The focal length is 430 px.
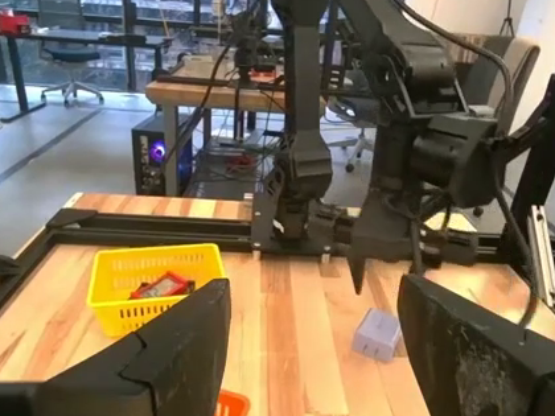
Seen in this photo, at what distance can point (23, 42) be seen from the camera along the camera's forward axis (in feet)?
13.492

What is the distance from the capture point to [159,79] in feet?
6.249

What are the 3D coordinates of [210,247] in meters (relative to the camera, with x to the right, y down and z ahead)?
(-0.088, 0.053, 0.565)

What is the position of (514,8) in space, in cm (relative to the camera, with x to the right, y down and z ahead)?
(208.9, -175.5, 377.7)

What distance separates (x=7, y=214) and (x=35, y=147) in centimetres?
118.0

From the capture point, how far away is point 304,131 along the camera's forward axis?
605mm

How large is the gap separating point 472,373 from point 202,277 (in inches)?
20.56

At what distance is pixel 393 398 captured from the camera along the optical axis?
43.0 cm

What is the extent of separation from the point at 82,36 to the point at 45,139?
0.974 m

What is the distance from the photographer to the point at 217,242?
0.667m

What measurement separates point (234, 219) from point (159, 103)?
1276mm

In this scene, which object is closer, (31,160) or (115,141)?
(31,160)

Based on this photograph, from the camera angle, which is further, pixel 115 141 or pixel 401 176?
pixel 115 141

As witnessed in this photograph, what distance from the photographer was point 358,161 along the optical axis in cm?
362.5

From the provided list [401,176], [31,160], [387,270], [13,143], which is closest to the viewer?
[401,176]

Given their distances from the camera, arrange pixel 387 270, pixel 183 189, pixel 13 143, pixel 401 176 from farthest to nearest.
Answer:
1. pixel 13 143
2. pixel 183 189
3. pixel 387 270
4. pixel 401 176

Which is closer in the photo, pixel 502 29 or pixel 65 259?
pixel 65 259

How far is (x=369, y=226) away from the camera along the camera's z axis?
1.382ft

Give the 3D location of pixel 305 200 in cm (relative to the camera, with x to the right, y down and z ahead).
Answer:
(4.2, -1.1, 63.7)

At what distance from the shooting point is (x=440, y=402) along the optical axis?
8.3 cm

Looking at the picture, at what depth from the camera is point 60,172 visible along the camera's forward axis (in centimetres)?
297.0

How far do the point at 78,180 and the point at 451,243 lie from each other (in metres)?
2.753

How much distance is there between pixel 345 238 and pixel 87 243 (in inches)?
16.08
